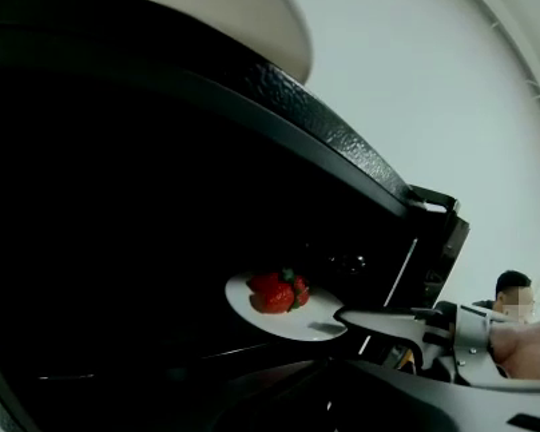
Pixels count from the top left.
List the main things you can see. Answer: Strawberries, a white plate, a gripper, a dark compartment, a person, a pale wall
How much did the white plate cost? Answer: The photo can't show what the plate cost.
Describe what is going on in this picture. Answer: A gripper is at the edge of a white plate of red strawberries inside a dark, black-framed compartment, with a person partly visible in the background.
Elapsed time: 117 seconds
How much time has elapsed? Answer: 117 seconds
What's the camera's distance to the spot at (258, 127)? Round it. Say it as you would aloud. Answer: four inches
